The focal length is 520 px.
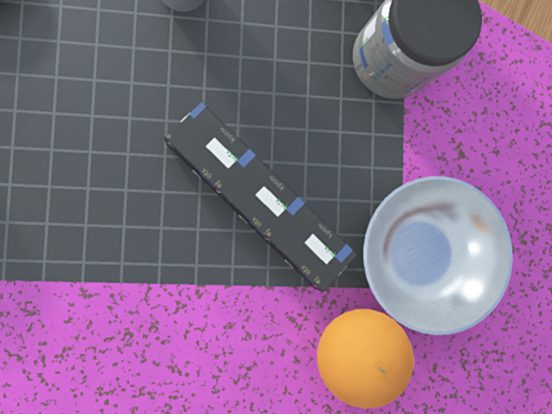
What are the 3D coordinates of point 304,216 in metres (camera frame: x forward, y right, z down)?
(0.453, 0.025, 0.008)

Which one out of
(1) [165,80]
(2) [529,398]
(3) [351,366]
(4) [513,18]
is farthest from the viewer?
(4) [513,18]

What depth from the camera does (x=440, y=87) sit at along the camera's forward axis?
522 millimetres

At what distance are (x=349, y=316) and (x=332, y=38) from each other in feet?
0.87

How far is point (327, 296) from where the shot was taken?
49.1 centimetres

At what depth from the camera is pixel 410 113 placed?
0.52 metres

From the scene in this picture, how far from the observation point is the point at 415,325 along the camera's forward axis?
463 millimetres

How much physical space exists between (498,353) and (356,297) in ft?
0.51

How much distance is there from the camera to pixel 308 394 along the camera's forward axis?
482 millimetres

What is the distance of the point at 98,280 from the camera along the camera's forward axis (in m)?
0.46

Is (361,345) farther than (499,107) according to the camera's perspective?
No

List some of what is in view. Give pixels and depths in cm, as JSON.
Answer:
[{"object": "jar", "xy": [415, 41], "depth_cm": 40.8}, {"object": "box", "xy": [259, 197], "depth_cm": 44.8}, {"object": "bowl", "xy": [438, 255], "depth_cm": 50.6}]

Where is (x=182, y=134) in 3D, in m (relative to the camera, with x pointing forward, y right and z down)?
(0.441, -0.079, -0.061)

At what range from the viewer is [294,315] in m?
0.48

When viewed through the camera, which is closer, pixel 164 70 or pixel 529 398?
pixel 164 70

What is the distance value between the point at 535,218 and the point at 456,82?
15.9 centimetres

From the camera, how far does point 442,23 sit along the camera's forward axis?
412 millimetres

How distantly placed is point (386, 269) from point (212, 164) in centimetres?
19.2
